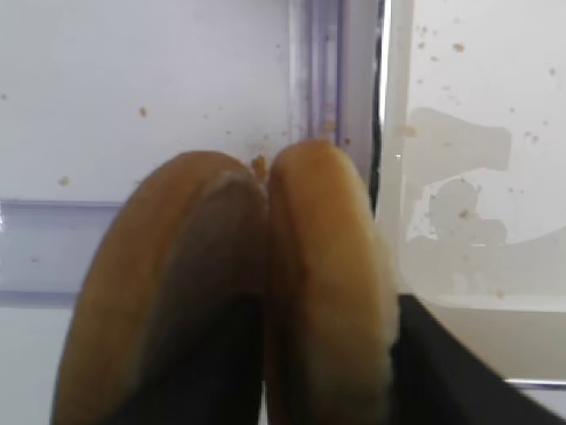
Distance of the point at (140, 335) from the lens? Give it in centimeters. 8.6
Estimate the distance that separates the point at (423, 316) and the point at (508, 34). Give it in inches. 3.4
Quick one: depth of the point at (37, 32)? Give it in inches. 6.3
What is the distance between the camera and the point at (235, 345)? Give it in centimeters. 9.6
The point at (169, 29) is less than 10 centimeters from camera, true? no
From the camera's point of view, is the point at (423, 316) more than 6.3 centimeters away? yes
